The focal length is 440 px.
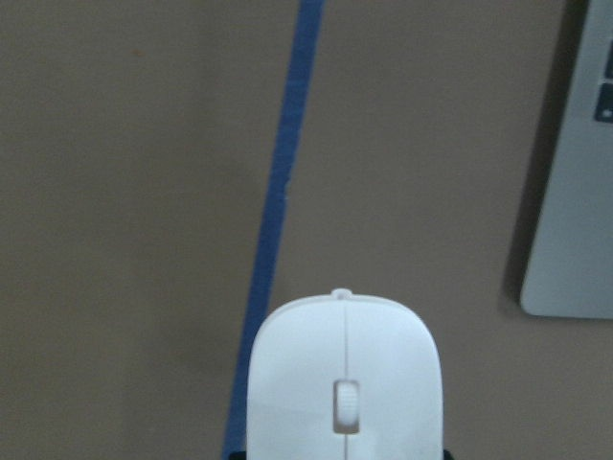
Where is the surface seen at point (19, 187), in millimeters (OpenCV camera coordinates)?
(-117, -18, 181)

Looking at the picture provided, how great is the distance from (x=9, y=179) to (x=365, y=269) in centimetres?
15.7

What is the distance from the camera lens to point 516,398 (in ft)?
0.790

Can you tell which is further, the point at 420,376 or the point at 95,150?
the point at 95,150

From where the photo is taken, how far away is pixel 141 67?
0.583 feet

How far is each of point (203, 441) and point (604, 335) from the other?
0.719 feet

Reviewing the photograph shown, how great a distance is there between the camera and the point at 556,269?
0.222 m

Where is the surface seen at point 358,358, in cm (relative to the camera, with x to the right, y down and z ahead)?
(1.4, 3.3, 11.7)

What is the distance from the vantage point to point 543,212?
0.214 meters

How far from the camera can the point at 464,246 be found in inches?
8.54

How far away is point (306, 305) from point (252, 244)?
0.084 meters

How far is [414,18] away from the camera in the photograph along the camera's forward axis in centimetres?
19.0

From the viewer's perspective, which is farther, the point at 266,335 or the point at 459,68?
the point at 459,68

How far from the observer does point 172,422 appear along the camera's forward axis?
8.41 inches

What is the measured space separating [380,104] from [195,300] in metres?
0.120

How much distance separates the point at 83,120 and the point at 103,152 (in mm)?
15

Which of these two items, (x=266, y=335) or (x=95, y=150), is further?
(x=95, y=150)

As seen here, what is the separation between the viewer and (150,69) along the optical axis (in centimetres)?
17.8

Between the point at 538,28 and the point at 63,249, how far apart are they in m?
0.230

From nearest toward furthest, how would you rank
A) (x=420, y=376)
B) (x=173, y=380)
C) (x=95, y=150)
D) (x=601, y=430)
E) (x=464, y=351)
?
(x=420, y=376)
(x=95, y=150)
(x=173, y=380)
(x=464, y=351)
(x=601, y=430)

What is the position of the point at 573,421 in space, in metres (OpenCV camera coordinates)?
(0.151, 0.108, 0.251)

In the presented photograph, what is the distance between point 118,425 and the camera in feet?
0.688

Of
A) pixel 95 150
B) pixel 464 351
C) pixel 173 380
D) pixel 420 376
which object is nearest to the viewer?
pixel 420 376
